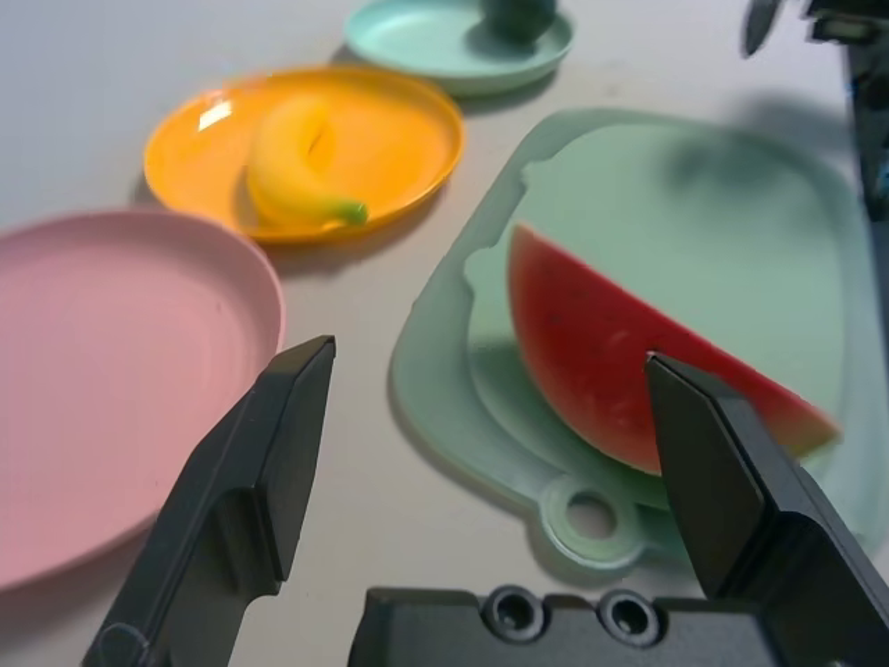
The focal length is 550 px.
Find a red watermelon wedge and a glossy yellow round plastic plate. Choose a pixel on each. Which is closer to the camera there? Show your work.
Red watermelon wedge: pixel (585, 332), depth ≈ 20.9 cm
Glossy yellow round plastic plate: pixel (391, 145), depth ≈ 38.2 cm
Compare the depths: 20.9 < 38.2
Closer to the camera: red watermelon wedge
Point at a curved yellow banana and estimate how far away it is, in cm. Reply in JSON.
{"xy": [288, 191], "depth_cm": 30.8}
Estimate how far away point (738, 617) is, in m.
0.06
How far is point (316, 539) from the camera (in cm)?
21.3
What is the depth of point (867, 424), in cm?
24.0
